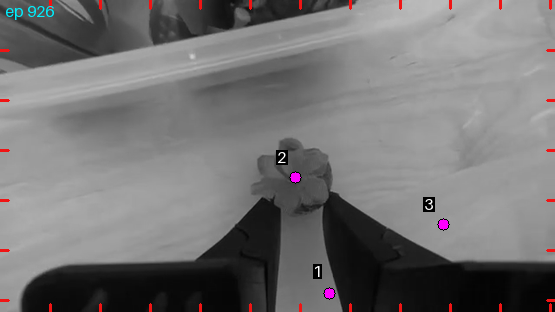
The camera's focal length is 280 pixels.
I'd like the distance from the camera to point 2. 9.6 cm
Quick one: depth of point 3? 12.1 cm
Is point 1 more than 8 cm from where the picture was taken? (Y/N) Y
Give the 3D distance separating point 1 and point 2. 5.4 cm
